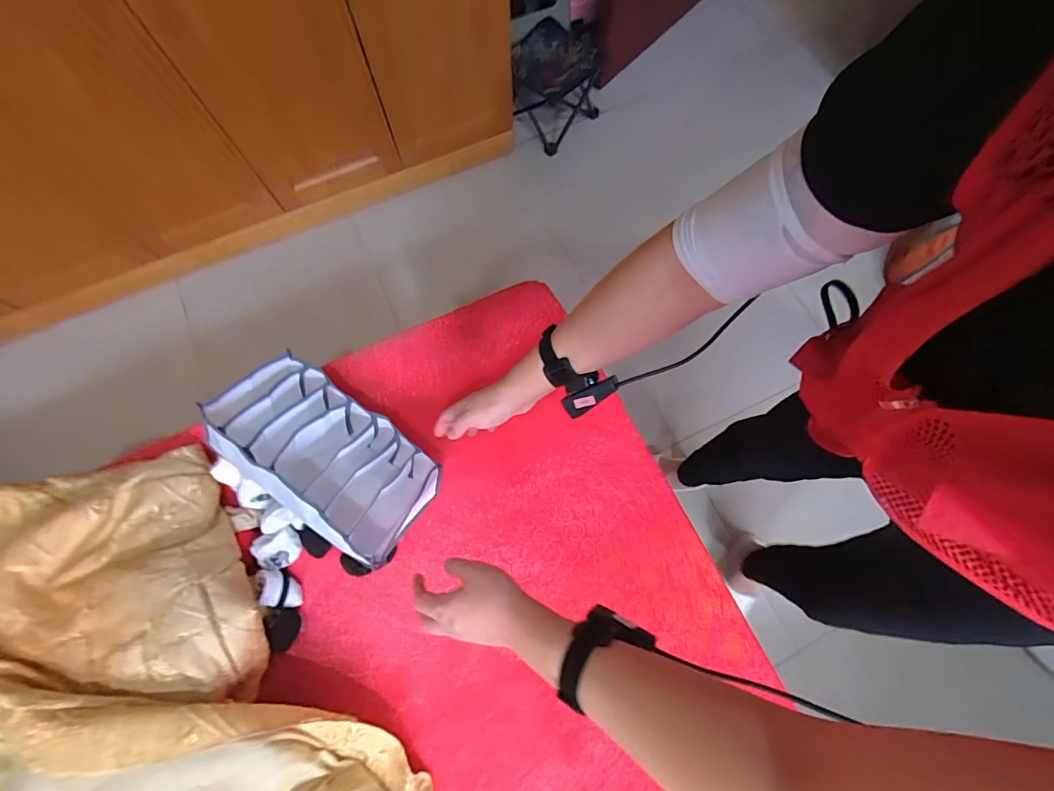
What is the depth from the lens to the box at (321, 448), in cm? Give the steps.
Edge pixels: (205, 402), (394, 551)
True size across the line of sight: about 40.3 cm
Size in pixels = sqrt((394 - 205)^2 + (551 - 402)^2) = 241 px
Focal length: about 440 px
Depth = focal length * true size / size in pixels = 440 * 40.3 / 241 = 73.6 cm
